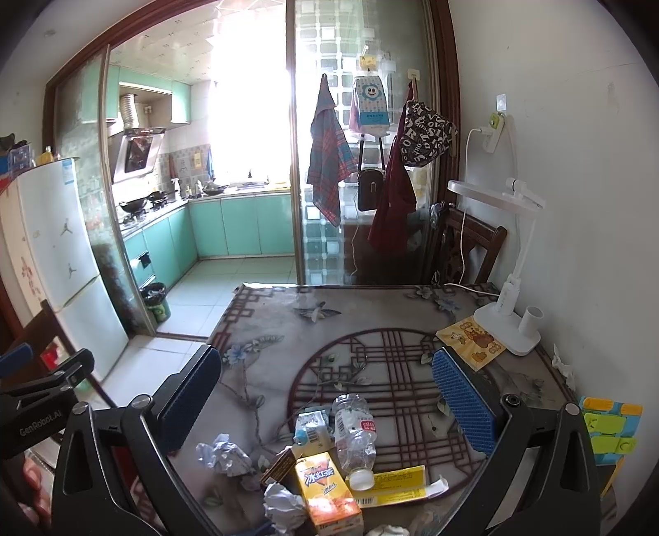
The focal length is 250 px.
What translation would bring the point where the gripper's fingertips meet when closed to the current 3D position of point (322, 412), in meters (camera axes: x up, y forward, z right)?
(-0.213, 0.268, -0.006)

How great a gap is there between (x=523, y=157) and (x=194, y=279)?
2824 millimetres

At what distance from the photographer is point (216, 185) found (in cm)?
263.3

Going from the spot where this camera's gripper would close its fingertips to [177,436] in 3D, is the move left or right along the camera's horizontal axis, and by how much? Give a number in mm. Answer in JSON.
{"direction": "left", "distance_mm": 53}

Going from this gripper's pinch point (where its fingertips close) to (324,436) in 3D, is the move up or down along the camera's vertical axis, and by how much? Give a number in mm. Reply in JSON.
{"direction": "down", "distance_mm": 229}

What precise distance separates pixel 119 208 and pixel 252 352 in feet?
7.996

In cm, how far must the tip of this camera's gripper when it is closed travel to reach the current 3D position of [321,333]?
50.2

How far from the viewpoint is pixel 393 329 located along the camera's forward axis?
0.617 metres

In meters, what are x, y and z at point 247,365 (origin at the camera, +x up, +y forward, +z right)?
(-0.211, 0.518, -0.172)

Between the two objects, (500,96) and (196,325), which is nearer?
(500,96)

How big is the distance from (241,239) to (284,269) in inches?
26.35

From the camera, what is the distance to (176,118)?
7.446 ft

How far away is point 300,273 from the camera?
1.352m

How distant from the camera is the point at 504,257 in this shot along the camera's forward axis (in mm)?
714

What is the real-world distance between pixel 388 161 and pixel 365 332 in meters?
0.776

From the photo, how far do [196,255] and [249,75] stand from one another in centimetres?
237.4

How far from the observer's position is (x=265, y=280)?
241.3 cm

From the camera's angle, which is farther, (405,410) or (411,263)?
(411,263)

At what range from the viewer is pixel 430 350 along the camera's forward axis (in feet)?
1.768

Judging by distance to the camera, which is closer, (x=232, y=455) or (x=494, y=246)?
(x=232, y=455)

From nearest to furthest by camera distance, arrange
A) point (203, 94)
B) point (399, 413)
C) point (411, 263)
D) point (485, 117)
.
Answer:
point (399, 413)
point (485, 117)
point (411, 263)
point (203, 94)

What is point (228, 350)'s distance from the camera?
1.832 feet

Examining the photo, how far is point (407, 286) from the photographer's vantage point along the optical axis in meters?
0.801

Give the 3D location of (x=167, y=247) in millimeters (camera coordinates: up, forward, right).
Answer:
(236, 2211, -1604)

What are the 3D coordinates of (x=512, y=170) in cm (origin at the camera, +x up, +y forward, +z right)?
(32.5, 61.1, 61.4)

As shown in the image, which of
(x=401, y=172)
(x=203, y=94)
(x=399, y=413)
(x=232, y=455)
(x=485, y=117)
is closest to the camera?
(x=232, y=455)

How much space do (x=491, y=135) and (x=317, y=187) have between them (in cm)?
76.9
